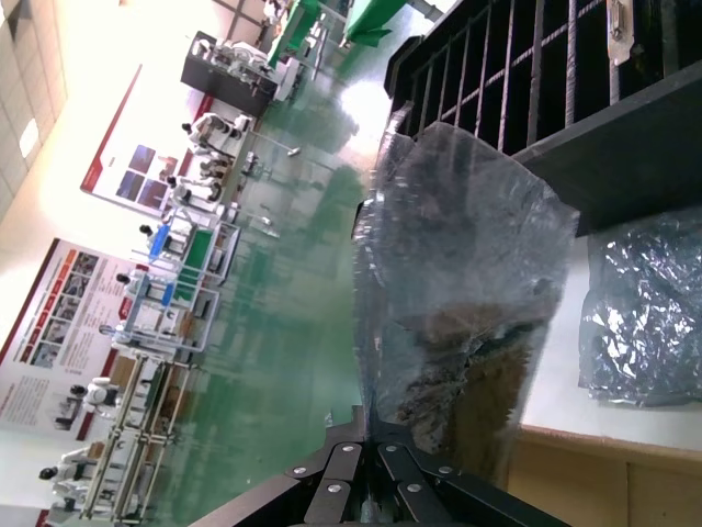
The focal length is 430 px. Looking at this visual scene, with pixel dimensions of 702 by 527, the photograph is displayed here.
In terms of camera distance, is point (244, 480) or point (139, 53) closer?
point (244, 480)

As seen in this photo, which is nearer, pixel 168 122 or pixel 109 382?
pixel 109 382

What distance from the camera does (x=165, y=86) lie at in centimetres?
721.0

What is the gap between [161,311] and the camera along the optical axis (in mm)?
6251

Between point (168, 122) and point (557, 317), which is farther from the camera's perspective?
point (168, 122)

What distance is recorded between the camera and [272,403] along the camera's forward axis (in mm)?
3301

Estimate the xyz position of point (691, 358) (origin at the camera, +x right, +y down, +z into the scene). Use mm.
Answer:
(258, 73, 320)

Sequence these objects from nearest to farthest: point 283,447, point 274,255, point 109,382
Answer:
point 283,447
point 274,255
point 109,382

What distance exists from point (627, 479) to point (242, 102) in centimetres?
775.7

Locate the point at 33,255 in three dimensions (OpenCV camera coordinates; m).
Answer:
(-4.648, -0.091, 6.288)

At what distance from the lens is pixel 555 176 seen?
363 millimetres

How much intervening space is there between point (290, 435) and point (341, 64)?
13.384 feet

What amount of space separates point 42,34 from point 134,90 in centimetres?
159.6

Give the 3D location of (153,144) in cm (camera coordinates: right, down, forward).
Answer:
(-322.2, -193.2, 706.7)

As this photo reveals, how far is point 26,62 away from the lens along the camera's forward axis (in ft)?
17.677

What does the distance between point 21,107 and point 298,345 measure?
5314mm

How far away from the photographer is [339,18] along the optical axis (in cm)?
508.6

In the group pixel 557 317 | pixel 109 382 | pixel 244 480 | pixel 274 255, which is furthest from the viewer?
pixel 109 382

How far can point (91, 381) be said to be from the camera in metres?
6.392

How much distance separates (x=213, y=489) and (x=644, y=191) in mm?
4312

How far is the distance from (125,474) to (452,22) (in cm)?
676.9

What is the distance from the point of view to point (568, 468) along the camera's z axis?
38.8 cm

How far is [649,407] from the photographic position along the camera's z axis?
345mm
